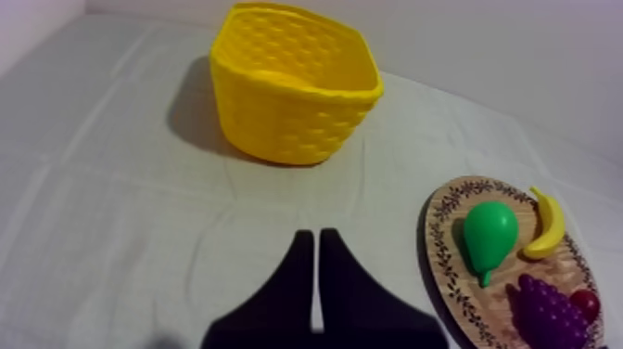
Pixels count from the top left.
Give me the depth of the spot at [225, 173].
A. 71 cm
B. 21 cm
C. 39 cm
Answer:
C
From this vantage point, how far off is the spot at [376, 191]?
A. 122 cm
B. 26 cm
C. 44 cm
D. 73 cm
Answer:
C
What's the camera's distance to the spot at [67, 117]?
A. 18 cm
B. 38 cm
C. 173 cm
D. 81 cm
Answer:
B
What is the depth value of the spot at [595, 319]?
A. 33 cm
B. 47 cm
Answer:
A
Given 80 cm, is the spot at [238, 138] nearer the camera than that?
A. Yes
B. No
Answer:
A
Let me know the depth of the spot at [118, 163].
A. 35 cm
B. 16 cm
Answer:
A
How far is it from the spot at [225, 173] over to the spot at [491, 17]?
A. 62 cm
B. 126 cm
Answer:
A
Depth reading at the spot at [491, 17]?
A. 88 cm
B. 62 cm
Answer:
B
